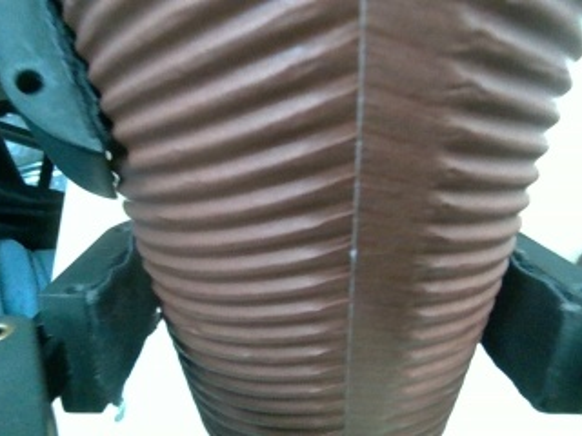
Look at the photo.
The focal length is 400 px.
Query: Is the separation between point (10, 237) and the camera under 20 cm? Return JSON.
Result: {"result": false}
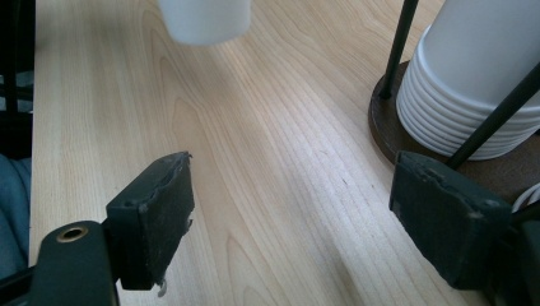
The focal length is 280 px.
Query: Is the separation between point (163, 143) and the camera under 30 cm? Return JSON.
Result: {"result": true}
